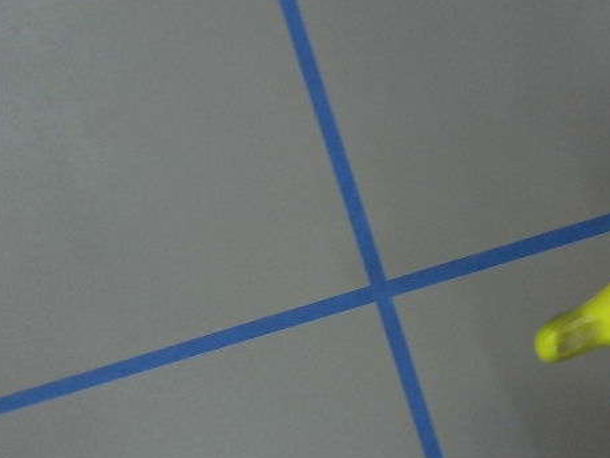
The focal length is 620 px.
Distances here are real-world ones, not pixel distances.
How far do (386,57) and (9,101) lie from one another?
0.802 feet

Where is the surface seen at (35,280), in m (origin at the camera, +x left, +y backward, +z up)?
(0.173, -0.409, -0.033)

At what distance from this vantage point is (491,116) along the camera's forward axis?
14.27 inches

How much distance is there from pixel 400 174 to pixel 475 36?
9.4 centimetres

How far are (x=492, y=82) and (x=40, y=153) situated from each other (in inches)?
11.34

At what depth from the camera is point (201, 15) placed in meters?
0.40

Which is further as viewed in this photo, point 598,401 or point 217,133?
point 217,133

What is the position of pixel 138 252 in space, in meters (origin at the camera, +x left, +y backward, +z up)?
(0.104, -0.398, -0.015)

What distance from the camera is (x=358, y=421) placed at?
0.37 meters

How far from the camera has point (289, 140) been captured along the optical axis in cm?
38.4

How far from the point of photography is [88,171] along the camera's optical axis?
40.6 centimetres

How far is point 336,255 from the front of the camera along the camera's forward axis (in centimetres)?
37.6

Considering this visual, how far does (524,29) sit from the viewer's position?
361 mm

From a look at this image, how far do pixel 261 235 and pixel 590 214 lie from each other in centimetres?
19.7

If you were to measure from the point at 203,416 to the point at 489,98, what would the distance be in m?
0.26

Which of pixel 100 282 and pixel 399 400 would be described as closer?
pixel 399 400

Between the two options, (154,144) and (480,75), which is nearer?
(480,75)

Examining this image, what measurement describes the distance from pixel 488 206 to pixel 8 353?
0.32 metres

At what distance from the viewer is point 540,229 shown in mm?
355

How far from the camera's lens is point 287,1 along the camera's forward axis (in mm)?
387

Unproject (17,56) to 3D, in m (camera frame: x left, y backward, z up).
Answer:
(0.185, -0.417, 0.112)
